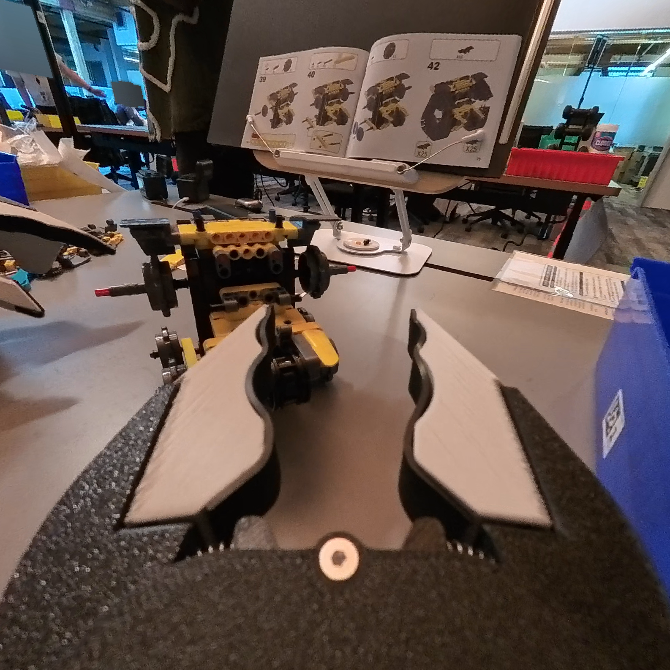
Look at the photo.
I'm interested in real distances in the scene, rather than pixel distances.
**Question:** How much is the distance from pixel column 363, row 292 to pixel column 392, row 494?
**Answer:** distance from pixel column 363, row 292 to pixel column 392, row 494 is roughly 29 cm

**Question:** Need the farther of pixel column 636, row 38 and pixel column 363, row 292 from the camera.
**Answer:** Of pixel column 636, row 38 and pixel column 363, row 292, the camera is farther from pixel column 636, row 38.

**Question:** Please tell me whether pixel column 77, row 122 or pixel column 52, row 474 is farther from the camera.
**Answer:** Comparing how far pixel column 77, row 122 and pixel column 52, row 474 are from the camera, the farther is pixel column 77, row 122.

